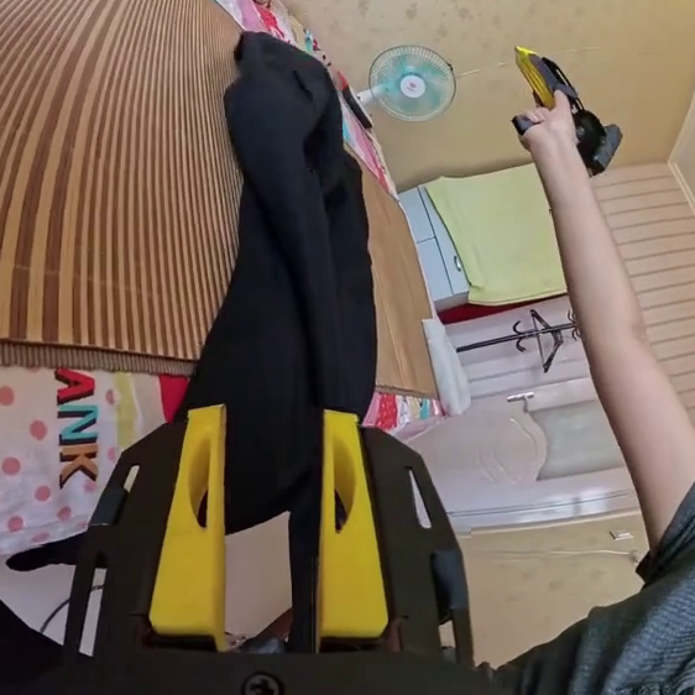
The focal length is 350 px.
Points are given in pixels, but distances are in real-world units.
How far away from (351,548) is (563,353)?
2.556 meters

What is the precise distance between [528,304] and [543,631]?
1.961 metres

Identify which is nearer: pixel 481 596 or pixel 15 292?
pixel 15 292

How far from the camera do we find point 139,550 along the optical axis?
5.7 cm

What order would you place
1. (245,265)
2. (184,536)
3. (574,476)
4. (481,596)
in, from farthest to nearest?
(574,476)
(481,596)
(245,265)
(184,536)

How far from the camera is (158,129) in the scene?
10.09 inches

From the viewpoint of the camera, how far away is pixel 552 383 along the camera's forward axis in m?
2.193

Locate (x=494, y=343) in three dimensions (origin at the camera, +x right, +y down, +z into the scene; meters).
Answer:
(0.995, -0.058, 2.313)

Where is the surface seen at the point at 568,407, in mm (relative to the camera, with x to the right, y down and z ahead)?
(1521, 329, 2144)

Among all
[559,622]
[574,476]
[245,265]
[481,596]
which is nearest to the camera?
[245,265]

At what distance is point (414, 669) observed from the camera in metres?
0.042

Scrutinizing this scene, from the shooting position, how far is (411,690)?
0.038 m

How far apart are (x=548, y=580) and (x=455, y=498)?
145.4cm

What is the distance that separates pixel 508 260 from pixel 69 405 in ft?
7.599

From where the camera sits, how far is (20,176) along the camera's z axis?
13.1 cm

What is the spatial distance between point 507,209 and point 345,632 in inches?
97.29

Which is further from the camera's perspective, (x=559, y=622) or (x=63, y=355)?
(x=559, y=622)

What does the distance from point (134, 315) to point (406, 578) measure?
0.197 meters

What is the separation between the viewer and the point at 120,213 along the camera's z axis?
19.5 centimetres

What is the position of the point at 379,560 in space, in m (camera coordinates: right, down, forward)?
(0.009, 0.046, 0.068)

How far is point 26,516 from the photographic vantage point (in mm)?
105

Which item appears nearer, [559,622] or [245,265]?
[245,265]

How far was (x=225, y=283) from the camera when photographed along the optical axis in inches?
11.00
